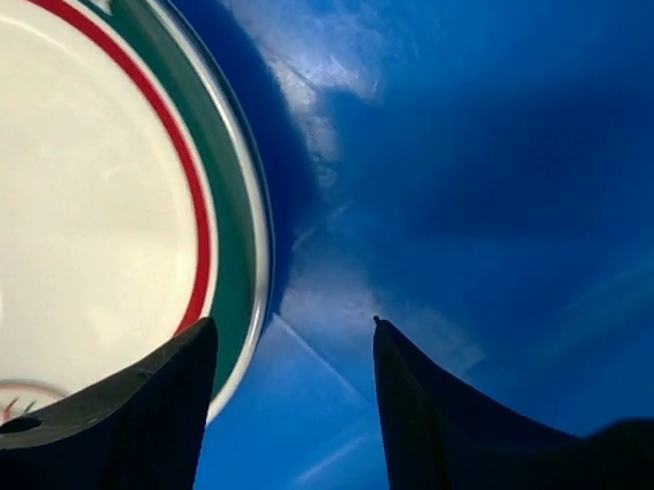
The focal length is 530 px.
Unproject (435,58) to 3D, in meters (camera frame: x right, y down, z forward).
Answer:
(0.031, -0.053, 0.152)

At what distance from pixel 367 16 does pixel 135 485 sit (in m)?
0.132

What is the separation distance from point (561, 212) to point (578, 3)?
0.057 meters

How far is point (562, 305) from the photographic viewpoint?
0.168m

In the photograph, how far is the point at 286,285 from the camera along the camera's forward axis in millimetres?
186

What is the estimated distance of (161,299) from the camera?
0.614ft

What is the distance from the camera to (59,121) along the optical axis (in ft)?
0.551

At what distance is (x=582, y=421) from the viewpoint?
0.181 meters

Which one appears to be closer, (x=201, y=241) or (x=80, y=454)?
(x=80, y=454)

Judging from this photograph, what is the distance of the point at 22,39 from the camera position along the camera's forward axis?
15.8 centimetres

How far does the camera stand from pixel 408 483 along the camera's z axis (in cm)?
9.2

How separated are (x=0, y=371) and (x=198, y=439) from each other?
13.4 centimetres

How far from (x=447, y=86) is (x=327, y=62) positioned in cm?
3.6

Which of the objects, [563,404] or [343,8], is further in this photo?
[563,404]

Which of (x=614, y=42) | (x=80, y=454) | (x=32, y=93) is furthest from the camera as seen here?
(x=32, y=93)

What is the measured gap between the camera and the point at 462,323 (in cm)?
17.7

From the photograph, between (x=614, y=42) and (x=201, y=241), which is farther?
(x=201, y=241)

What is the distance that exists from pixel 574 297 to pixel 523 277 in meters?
0.017

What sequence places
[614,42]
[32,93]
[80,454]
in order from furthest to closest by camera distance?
[32,93], [614,42], [80,454]

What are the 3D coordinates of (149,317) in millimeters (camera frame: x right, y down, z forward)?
(-65, 27, 190)

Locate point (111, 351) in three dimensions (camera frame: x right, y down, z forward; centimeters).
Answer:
(-8.3, 4.1, 19.9)

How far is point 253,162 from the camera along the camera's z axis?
6.29 inches
